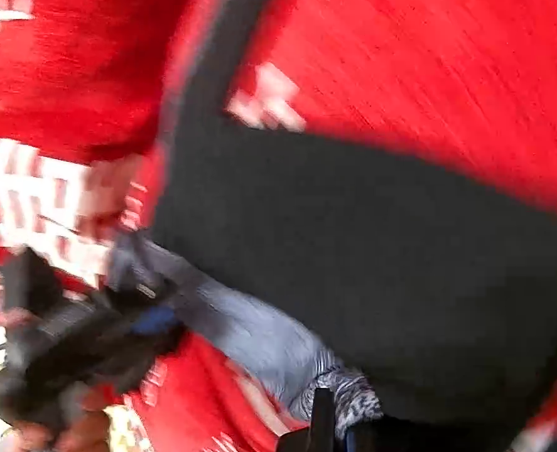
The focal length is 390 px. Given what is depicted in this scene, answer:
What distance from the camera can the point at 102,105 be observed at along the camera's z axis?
533mm

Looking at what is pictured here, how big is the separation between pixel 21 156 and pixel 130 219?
0.244 metres

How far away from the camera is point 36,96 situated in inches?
18.87

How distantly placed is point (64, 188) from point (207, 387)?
43.6 centimetres

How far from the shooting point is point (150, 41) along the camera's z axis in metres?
0.462

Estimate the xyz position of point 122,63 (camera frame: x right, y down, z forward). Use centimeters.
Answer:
(-21.9, -23.1, 47.1)

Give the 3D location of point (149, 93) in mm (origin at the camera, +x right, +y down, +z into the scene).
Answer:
(-197, -205, 538)

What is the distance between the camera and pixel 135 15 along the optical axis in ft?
1.364

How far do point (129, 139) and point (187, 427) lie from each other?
0.439 metres

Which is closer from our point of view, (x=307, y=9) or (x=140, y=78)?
(x=307, y=9)

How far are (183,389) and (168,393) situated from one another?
6.6cm

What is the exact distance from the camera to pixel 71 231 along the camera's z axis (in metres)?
0.685

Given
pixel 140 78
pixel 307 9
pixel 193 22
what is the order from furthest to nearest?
pixel 140 78, pixel 193 22, pixel 307 9

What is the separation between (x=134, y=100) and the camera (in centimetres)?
54.0

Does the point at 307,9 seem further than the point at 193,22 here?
No

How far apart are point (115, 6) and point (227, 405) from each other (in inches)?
19.30

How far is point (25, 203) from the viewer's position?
63.2cm

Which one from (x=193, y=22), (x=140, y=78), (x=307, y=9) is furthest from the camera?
(x=140, y=78)

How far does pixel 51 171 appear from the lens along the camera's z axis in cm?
57.1

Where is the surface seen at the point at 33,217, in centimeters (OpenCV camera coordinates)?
(-49.1, -4.1, 66.2)

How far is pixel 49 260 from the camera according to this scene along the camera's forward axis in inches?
29.64

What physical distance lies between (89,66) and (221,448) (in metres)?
0.528
